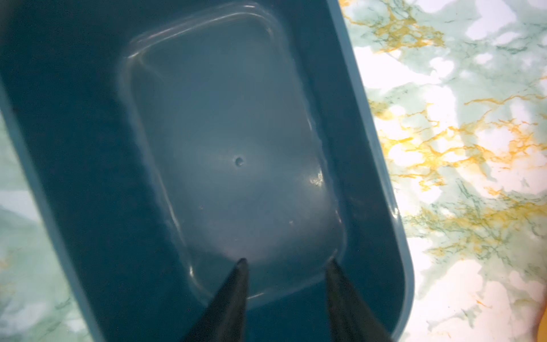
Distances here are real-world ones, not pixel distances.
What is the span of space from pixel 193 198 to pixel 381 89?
0.574 ft

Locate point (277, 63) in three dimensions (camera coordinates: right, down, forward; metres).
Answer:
(-0.006, -0.071, 0.153)

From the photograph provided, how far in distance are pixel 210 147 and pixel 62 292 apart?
0.16 metres

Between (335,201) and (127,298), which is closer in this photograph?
(127,298)

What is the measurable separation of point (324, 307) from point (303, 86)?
0.543 feet

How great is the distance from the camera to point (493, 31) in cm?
15.7

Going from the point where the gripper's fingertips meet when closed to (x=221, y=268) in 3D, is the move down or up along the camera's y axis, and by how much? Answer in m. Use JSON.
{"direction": "down", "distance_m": 0.036}

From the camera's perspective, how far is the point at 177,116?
152mm

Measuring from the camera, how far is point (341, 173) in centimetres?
14.8

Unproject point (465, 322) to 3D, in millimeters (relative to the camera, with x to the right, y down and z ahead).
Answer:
(162, 138, 172)

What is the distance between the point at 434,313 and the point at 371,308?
0.288ft

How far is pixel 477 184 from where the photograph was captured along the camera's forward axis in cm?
16.3

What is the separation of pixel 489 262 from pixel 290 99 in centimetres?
21.9

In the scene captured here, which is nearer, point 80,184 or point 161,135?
point 80,184

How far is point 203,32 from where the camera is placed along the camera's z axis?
14.9cm

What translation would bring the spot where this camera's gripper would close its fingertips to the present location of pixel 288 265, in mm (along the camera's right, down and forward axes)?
(4, 34, 70)

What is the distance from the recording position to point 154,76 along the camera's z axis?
0.15 metres

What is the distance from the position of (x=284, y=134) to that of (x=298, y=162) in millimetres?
24

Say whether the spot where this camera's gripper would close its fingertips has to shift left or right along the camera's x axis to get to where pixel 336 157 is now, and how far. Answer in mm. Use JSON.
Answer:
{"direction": "right", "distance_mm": 40}

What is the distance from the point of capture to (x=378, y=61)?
0.511ft

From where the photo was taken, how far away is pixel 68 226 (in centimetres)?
9.7

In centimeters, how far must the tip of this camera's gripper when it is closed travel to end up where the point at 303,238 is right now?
7.2

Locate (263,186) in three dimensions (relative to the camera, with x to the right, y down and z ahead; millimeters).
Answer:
(-18, 21, 159)

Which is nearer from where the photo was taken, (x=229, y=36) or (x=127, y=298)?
(x=127, y=298)

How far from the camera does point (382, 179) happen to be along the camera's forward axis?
10.0cm
